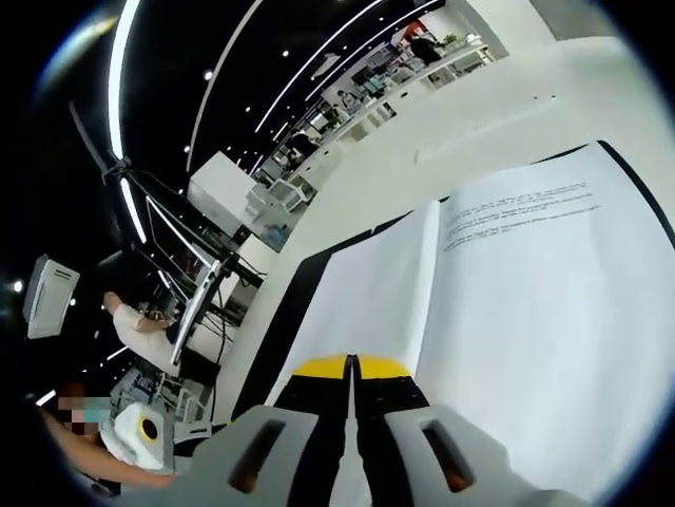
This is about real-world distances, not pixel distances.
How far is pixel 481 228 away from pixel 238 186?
4606mm

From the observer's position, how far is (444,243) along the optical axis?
16.2 centimetres

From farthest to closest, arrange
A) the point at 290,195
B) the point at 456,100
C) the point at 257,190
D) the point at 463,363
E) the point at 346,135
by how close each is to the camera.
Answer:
the point at 257,190
the point at 290,195
the point at 346,135
the point at 456,100
the point at 463,363

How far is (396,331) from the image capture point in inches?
5.87

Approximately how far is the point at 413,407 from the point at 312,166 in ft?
9.10

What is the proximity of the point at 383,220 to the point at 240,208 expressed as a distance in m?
4.19

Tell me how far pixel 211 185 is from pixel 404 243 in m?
4.54

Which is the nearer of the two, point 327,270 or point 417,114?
point 327,270

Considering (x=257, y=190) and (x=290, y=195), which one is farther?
(x=257, y=190)

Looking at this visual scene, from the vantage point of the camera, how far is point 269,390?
0.748 ft

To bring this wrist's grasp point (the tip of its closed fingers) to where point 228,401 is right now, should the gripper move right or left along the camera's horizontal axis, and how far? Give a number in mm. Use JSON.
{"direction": "left", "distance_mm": 213}

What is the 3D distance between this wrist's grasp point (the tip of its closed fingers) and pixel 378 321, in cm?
5.2

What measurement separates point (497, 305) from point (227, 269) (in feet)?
1.86

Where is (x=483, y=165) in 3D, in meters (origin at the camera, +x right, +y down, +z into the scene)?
(0.152, -0.103, 0.198)

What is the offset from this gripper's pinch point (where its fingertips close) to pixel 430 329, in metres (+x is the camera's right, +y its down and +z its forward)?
(0.049, -0.018, 0.002)

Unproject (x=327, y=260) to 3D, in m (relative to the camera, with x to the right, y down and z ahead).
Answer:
(-0.029, 0.003, 0.338)

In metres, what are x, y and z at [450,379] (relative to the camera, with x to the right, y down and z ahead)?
(0.055, 0.064, 0.096)

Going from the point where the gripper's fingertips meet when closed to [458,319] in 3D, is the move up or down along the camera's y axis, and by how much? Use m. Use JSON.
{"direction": "up", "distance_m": 0.026}

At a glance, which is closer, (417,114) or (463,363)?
(463,363)

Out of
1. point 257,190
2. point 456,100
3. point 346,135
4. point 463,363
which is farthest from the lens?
point 257,190

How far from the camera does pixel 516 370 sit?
7.3 cm

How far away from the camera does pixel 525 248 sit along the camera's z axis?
104 mm

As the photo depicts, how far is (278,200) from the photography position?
3.20 metres

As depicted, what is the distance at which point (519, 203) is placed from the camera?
0.406ft

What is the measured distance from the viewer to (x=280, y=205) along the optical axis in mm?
3266

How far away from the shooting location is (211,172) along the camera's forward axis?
143.77 inches

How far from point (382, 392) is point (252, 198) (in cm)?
390.2
